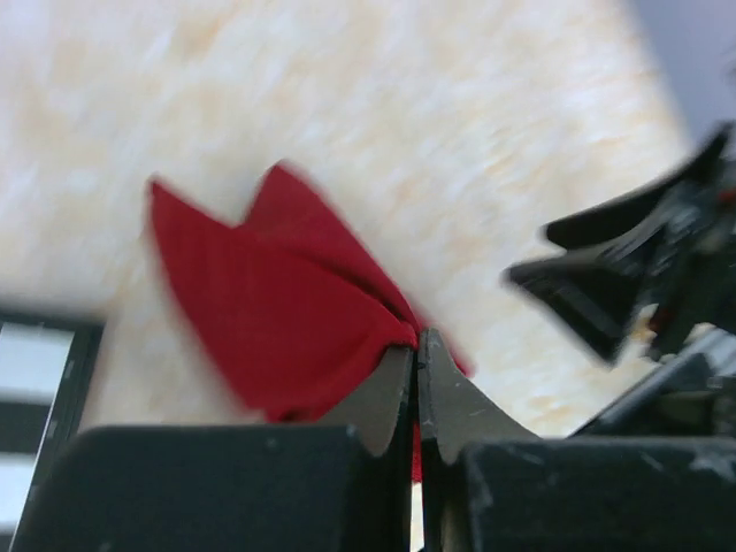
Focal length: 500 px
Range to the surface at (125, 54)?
Looks like 39.2 cm.
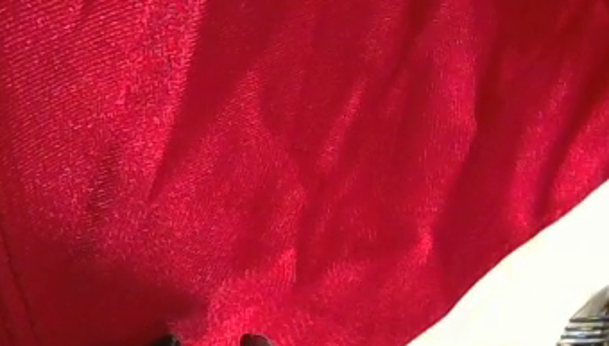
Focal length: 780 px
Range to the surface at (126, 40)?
Looks like 10.7 cm.
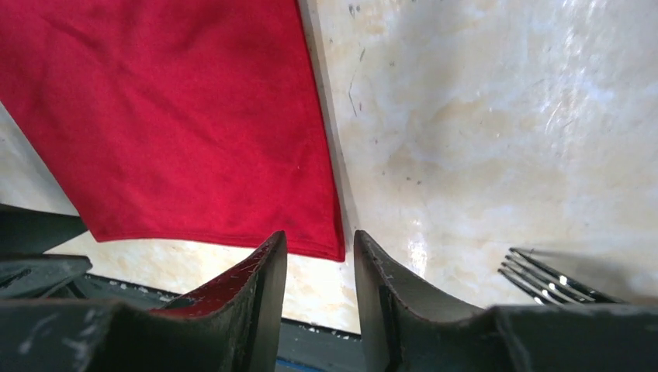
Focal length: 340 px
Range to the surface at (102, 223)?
Looks like 28.6 cm.
